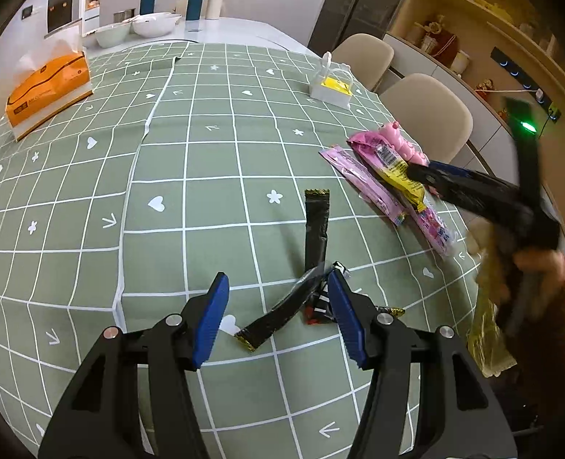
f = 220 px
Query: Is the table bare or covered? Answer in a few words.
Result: Covered with a cloth
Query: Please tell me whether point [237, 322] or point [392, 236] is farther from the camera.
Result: point [392, 236]
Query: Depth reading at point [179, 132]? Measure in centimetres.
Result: 19.7
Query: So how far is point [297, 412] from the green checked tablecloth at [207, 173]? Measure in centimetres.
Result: 20.0
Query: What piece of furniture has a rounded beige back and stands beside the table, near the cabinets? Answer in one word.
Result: Chair
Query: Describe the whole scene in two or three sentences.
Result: A table with a green and white checked cloth fills most of the view, with a few snack-like wrappers in black, purple, pink and yellow lying on it. An orange and white package and some white bowls are at the far left, while beige chairs and cabinets stand at the far right. Blue-tipped gripper fingers reach in from the bottom, and another dark gripper device is held at the right edge.
